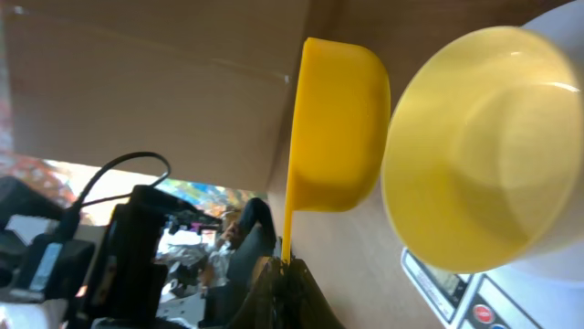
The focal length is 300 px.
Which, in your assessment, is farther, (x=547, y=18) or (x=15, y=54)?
(x=15, y=54)

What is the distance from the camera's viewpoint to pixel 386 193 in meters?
0.201

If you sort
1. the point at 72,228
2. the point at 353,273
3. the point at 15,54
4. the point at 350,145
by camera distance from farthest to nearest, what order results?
the point at 15,54
the point at 353,273
the point at 72,228
the point at 350,145

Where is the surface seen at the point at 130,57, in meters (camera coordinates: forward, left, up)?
(0.802, 0.435, 0.291)

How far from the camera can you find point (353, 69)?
0.330 feet

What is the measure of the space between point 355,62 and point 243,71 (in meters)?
0.819

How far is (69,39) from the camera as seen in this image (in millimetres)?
764

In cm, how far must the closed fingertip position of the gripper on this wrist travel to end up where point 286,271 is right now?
1.3

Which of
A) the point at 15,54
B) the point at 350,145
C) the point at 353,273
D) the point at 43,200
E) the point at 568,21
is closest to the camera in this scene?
the point at 350,145

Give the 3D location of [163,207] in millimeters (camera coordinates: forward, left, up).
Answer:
(280, 119, -41)

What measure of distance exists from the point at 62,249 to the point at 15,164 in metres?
2.530

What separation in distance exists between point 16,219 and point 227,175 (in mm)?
769

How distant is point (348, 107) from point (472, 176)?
134 millimetres

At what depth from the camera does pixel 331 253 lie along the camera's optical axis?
46.4 centimetres

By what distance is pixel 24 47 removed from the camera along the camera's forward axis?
75.6 cm

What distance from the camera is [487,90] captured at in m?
0.177

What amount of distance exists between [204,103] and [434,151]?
79.3 centimetres

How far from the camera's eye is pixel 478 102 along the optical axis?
0.186 meters

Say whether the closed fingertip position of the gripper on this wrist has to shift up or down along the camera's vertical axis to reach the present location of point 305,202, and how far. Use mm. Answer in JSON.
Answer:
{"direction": "up", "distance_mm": 22}

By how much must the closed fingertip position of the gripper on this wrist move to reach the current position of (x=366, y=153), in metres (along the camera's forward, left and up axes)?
(0.004, -0.026, 0.039)

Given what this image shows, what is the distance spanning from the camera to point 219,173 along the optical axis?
1.007 metres

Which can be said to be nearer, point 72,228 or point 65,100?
point 72,228

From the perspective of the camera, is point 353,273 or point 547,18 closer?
point 547,18

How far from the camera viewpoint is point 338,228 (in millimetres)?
456

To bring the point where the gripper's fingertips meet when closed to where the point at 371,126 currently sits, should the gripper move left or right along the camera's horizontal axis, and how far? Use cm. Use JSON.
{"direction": "right", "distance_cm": 2.8}

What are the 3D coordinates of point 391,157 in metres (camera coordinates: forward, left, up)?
(0.207, -0.071, 0.004)

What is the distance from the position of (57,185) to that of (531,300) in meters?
2.728
